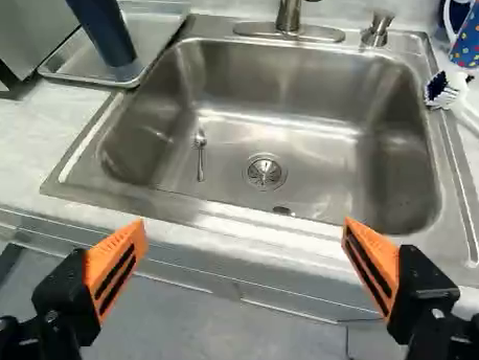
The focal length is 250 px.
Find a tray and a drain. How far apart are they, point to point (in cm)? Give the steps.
Tray: pixel (154, 22), depth ≈ 63.9 cm
Drain: pixel (266, 174), depth ≈ 63.8 cm
Offset across the image ≈ 48.4 cm
Depth offset = 63.9 − 63.8 = 0.1 cm
Distance = √(offset across the image² + depth offset²) = √(48.4² + 0.1²) = 48.4 cm
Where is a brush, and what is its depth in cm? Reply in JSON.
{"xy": [447, 90], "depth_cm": 39.6}
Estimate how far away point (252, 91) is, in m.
0.674
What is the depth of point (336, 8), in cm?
59.0
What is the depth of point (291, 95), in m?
0.654
